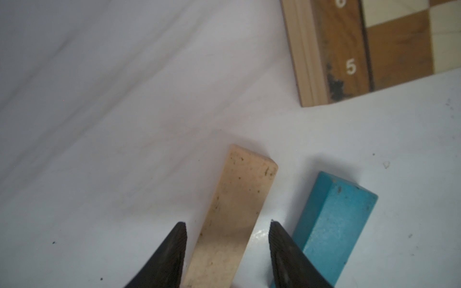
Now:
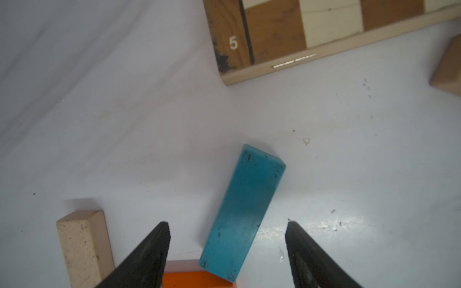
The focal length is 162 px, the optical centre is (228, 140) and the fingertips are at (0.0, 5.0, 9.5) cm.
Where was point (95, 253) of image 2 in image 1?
out of view
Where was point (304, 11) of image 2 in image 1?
[434, 32]
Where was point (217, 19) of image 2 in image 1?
[333, 39]
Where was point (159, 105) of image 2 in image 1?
[221, 130]
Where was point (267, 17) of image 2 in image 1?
[391, 38]
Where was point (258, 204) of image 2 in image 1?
[347, 239]
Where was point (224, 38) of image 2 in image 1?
[340, 61]
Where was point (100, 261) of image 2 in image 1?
out of view
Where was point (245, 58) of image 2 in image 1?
[363, 84]
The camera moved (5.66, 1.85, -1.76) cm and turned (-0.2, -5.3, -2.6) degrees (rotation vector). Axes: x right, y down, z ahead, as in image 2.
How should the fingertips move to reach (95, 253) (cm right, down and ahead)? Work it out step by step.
In image 1: out of view, so can't triangulate
Estimated depth ≈ 12.7 cm
Right of the camera ≈ -10.4 cm
Down from the camera ≈ 8.3 cm
Offset = (right, down, depth) − fingertips = (-10.4, 8.3, 12.7) − (0.0, 5.0, 9.5) = (-10.4, 3.3, 3.2) cm
Between the fingers? no
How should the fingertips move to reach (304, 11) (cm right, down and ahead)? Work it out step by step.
In image 1: (434, 32)
Lens distortion: small
Without the rotation = (434, 32) rotated by (0.2, 5.3, 2.6) degrees = (485, 27)
Parallax in x = 485 − 304 = 181 px
Pixels from centre = 485 − 228 = 257 px
Depth = (focal length × move right − pixels from centre × move ahead) ÷ parallax = (162 × 5.66 − 257 × (-1.76)) ÷ 181 = (916.92 − (-452.32)) ÷ 181 = 1369.24 ÷ 181 = 7.6 cm
Right of the camera ≈ 3.6 cm
Down from the camera ≈ -5.7 cm
Offset = (right, down, depth) − fingertips = (3.6, -5.7, 7.6) − (0.0, 5.0, 9.5) = (3.6, -10.7, -1.9) cm
Between the fingers? no
